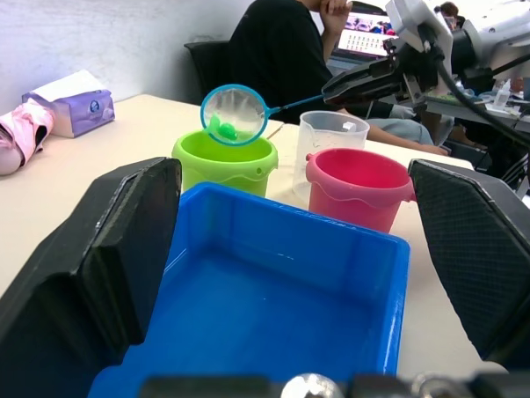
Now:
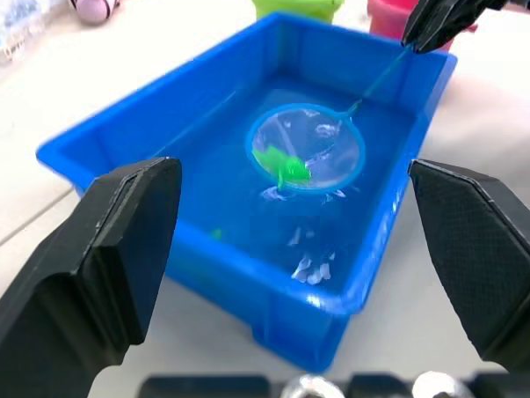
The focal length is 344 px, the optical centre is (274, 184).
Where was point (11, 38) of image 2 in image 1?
out of view
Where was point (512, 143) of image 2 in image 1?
hidden
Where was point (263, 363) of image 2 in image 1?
out of view
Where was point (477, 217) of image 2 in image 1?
on the gripper
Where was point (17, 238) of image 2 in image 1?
out of view
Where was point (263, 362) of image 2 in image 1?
out of view
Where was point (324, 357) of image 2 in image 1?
out of view
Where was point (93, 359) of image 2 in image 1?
on the gripper
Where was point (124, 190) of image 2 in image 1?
on the gripper
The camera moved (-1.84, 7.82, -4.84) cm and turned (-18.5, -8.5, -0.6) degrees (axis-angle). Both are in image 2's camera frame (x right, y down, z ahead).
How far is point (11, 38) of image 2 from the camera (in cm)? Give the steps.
Match in image 1: out of view, so can't triangulate
Estimated depth ≈ 45.2 cm
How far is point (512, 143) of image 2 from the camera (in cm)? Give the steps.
Match in image 1: hidden, so can't triangulate
Estimated depth ≈ 36.1 cm
